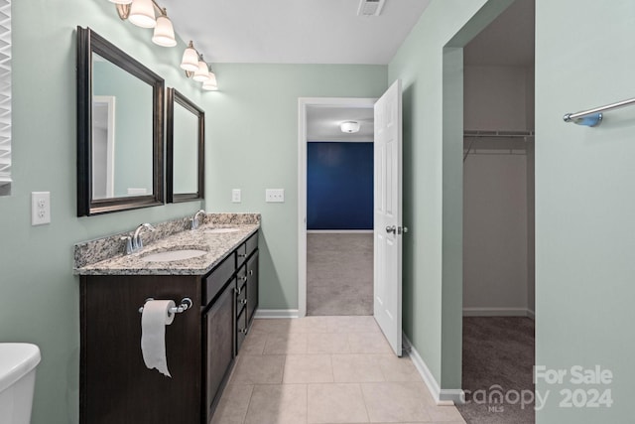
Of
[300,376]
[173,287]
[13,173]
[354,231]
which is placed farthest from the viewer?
[354,231]

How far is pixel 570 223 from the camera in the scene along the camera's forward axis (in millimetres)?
975

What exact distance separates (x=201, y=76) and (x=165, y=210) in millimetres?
1099

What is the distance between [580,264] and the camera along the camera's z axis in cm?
93

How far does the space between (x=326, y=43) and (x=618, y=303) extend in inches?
98.8

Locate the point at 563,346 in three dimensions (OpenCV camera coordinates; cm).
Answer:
(75, 41, 101)

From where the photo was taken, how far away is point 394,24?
2.35m

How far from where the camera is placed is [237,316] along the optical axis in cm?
217

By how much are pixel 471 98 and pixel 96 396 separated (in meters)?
3.40

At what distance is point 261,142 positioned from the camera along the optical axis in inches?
122

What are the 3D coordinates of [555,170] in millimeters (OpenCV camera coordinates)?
(746, -131, 1035)

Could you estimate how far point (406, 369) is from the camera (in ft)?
7.27

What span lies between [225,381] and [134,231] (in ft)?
3.28

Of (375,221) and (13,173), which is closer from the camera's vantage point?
(13,173)

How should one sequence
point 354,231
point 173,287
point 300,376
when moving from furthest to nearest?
point 354,231, point 300,376, point 173,287

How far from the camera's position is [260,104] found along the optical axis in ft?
10.1

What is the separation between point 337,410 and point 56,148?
1.82m

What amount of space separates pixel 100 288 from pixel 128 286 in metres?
0.13

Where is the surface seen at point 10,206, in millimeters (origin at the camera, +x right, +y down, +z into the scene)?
(-1027, -20, 1103)

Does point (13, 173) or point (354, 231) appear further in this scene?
point (354, 231)

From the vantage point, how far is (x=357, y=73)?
3.10 m

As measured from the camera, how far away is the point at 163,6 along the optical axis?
212 centimetres
